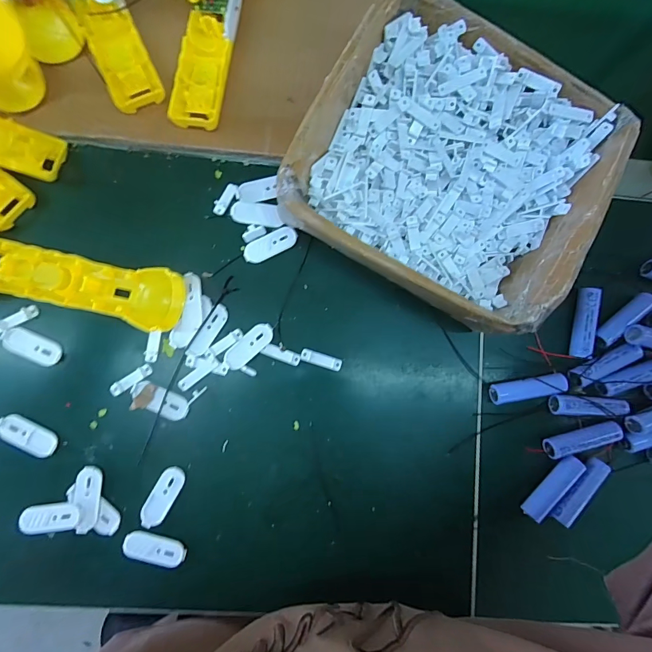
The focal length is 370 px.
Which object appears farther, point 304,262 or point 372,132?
point 304,262

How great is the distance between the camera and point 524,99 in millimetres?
307

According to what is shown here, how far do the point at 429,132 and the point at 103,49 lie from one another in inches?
11.49

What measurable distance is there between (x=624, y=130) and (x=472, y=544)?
0.36 meters

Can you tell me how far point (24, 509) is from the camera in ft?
1.02

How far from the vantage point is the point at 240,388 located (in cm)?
33.2

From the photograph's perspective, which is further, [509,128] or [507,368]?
[507,368]

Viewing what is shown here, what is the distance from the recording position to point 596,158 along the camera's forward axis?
301 mm

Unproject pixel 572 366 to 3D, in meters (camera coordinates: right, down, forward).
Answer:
(0.227, 0.037, 0.345)

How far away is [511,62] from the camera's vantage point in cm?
30.4

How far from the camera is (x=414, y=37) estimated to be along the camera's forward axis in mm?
295

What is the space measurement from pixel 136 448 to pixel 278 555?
152 mm

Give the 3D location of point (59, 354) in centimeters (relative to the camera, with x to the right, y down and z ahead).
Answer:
(-23.1, 2.5, 32.4)

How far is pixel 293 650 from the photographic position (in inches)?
9.63

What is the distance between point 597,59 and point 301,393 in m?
0.84

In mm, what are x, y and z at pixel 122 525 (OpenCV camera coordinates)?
(-172, 168, 315)

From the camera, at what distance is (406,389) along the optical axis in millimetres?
344

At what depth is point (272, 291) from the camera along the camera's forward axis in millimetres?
341

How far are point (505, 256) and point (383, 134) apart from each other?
149mm

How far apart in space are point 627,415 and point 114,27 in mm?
566
